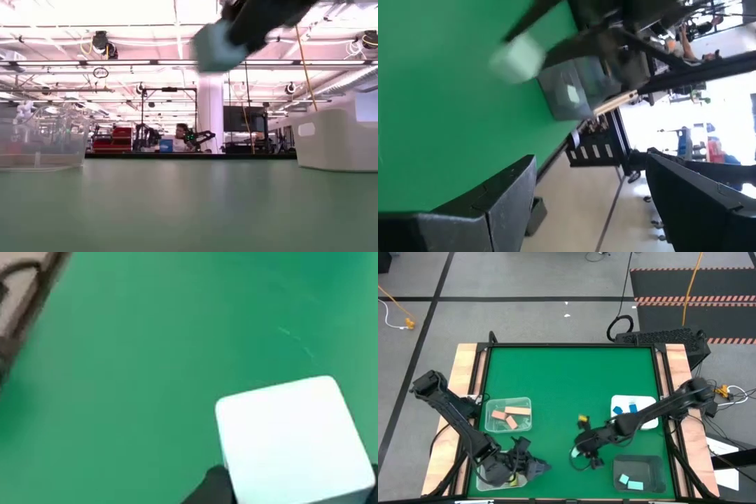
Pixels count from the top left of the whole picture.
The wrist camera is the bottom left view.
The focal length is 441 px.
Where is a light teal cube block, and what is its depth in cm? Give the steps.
Position in the image: (295, 456)
Opposite edges: (230, 478), (363, 447)
Size in the image = sqrt((363 - 230)^2 + (478 - 447)^2) = 137 px
Real size: about 2.9 cm
Distance from the camera = focal length * real size / size in the image = 441 * 2.9 / 137 = 9.3 cm
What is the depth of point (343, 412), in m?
0.099
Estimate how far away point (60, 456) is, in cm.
22.4
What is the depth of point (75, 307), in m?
0.254
